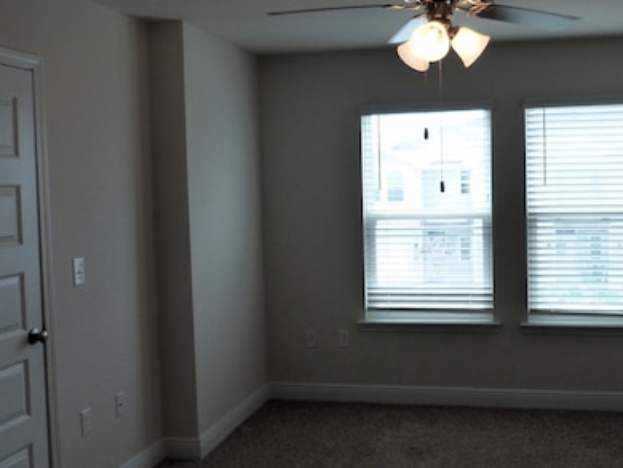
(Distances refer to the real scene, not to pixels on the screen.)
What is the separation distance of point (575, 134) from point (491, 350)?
1594 mm

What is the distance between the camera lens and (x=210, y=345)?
176 inches

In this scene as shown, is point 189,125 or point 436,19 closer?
point 436,19

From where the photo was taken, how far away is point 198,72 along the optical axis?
4.33 meters

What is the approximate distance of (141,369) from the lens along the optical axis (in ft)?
13.6

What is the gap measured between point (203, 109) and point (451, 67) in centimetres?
172

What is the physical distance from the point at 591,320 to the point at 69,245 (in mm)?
3319

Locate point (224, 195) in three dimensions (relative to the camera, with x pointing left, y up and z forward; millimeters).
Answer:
(551, 246, 4709)

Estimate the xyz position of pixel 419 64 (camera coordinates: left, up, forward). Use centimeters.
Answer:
(-40, 63, 266)

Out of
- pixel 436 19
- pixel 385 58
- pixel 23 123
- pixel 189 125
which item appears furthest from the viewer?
pixel 385 58

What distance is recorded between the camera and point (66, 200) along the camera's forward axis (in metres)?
3.54

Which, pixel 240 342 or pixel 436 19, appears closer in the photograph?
pixel 436 19

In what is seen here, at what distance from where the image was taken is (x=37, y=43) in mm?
3360

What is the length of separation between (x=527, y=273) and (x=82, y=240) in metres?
2.87

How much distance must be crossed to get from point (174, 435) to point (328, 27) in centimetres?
257

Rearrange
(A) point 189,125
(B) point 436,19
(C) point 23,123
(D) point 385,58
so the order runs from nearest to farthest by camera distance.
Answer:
(B) point 436,19 < (C) point 23,123 < (A) point 189,125 < (D) point 385,58

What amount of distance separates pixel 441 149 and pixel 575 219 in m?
1.04

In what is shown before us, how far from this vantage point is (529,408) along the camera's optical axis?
4882mm

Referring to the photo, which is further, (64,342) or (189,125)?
(189,125)

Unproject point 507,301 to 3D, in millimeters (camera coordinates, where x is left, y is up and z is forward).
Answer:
(-1361, -467, 4913)

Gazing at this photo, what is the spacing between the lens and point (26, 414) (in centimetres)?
329

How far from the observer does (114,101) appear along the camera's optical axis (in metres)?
3.91

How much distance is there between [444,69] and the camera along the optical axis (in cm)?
492
